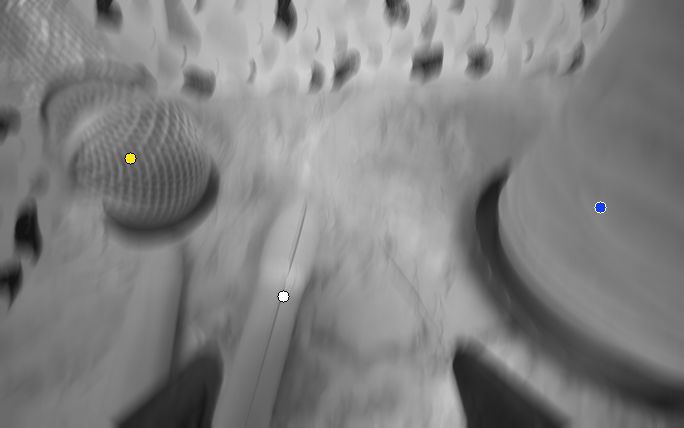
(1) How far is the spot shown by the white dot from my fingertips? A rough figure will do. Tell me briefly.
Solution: About 9cm straight-line.
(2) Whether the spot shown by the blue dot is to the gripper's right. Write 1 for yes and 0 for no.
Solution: 1
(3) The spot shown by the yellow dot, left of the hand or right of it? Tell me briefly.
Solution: I'd say left.
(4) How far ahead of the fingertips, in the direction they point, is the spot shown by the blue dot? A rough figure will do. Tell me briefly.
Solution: Around 6cm forward.
